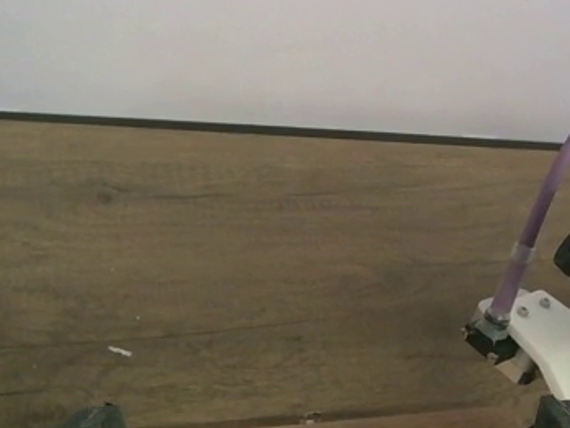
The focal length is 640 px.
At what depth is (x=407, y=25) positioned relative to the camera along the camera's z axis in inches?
24.70

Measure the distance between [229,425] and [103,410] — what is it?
13.23 inches

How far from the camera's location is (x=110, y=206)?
51.7 cm

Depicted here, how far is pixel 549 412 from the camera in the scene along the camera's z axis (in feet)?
0.282

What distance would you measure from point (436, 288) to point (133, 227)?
25.4cm

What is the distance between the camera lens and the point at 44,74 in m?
0.580

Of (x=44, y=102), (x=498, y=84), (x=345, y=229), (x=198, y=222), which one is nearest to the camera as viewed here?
(x=198, y=222)

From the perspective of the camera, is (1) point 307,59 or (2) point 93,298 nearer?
(2) point 93,298

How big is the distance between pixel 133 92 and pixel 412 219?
0.290 m

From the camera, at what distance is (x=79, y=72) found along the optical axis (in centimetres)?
58.7

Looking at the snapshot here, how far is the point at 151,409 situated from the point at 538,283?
1.179 ft

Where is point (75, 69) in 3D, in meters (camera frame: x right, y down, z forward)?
(-0.187, -0.130, 0.585)

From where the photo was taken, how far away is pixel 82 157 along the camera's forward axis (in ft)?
1.803

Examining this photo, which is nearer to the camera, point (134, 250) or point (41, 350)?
point (41, 350)

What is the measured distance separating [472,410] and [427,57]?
0.380 meters

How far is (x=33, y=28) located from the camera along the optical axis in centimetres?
54.8

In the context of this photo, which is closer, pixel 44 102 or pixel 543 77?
pixel 44 102

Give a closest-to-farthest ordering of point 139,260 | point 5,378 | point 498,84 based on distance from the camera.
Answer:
point 5,378
point 139,260
point 498,84

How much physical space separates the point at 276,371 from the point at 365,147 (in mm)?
292

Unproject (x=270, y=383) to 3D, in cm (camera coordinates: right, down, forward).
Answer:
(-0.9, 11.4, 43.6)

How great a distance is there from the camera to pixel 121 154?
0.565m

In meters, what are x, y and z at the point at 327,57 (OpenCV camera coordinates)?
(0.043, -0.155, 0.634)

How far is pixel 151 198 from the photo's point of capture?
53.5 centimetres
